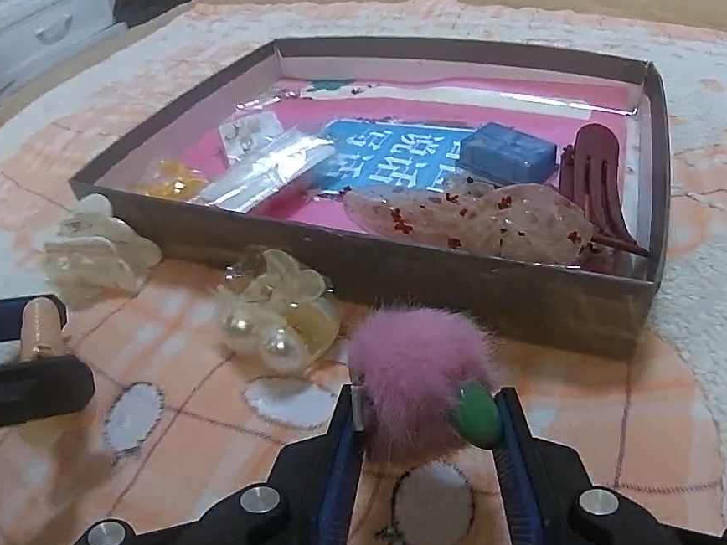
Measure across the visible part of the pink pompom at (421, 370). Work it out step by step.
Actual size ≈ 3.4 cm
Endpoints: (413, 309), (433, 459)
Apparent size = sqrt((433 - 413)^2 + (459 - 309)^2) = 151 px
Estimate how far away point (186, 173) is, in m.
0.27
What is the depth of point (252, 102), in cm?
37.1
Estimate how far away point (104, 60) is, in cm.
55.8
